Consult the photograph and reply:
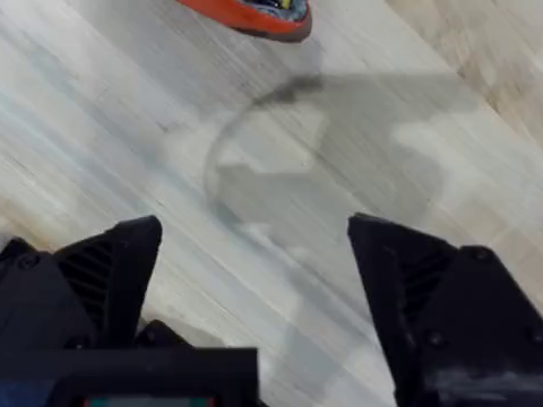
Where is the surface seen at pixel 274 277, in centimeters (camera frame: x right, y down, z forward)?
(0.3, 7.6, 42.8)

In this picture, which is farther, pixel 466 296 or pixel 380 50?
pixel 380 50

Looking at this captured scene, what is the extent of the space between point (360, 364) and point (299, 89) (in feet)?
0.967

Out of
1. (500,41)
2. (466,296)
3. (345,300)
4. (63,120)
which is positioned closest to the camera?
(466,296)

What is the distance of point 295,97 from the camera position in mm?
375

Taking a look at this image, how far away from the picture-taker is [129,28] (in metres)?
0.364

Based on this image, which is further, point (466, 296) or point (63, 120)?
point (63, 120)

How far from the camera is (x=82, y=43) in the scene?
0.369 metres

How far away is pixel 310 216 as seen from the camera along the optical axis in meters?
0.407

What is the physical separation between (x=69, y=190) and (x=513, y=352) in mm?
409

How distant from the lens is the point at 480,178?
1.273 ft

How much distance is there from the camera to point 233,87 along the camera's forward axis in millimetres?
375

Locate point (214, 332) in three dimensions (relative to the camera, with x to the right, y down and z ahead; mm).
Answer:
(-62, 141, 450)

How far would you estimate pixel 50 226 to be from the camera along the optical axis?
1.389 feet

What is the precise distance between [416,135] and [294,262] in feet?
0.552

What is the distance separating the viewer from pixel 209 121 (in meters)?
0.385

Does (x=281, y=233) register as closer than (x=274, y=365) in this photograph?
Yes

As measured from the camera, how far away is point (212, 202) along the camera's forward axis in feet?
1.338

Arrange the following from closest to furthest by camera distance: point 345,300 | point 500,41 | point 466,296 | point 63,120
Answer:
point 466,296 < point 500,41 < point 63,120 < point 345,300

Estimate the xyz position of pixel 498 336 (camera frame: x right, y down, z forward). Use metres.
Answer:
(0.055, 0.032, 0.104)

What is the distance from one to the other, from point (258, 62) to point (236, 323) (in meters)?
0.268

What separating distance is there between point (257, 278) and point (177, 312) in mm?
98

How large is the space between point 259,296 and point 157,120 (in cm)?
20.6
